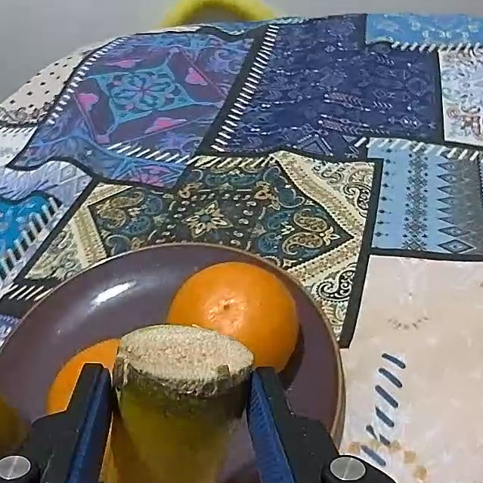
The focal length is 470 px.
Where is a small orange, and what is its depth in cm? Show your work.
Position in the image: (240, 300)
Edge pixels: (186, 280), (297, 335)
Apparent size = sqrt((297 - 186)^2 + (335 - 280)^2) = 124 px
Real size ≈ 5.9 cm
Depth = focal length * real size / apparent size = 470 * 5.9 / 124 = 22.4 cm
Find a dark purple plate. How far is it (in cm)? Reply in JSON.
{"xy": [122, 293], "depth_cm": 28.7}
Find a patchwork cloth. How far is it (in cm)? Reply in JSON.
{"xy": [387, 160], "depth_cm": 34.2}
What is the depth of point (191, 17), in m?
1.171
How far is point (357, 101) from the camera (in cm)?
39.0
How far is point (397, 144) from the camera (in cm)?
34.9
